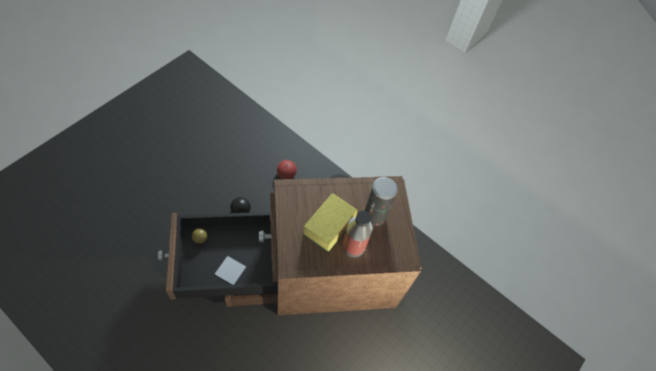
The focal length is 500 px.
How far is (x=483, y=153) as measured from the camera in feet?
7.92

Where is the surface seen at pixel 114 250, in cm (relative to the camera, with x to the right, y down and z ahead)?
(-57.2, 17.3, 134.9)

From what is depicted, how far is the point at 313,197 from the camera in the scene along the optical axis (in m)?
1.18

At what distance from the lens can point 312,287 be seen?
3.730 feet

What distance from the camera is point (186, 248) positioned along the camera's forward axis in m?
1.26

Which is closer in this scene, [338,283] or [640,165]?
[338,283]

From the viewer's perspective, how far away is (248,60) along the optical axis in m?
2.58

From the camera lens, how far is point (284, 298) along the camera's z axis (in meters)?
1.19

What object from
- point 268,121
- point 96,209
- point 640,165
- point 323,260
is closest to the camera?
point 323,260

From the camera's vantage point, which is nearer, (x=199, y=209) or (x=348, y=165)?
(x=199, y=209)

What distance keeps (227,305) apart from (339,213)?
398 millimetres

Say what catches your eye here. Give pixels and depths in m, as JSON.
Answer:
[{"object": "sponge", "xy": [329, 222], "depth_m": 1.108}, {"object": "tile", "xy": [230, 270], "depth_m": 1.241}, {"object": "can", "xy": [380, 200], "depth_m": 1.055}, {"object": "ball", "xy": [240, 205], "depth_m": 1.390}]

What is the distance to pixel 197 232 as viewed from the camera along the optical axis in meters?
1.25

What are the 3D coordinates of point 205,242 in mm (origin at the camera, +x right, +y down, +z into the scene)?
(-310, 144, 1275)

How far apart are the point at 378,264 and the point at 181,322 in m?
0.53

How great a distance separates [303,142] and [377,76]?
1.15 meters

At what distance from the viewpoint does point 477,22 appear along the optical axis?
8.430 feet

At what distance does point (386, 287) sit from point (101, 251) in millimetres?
759
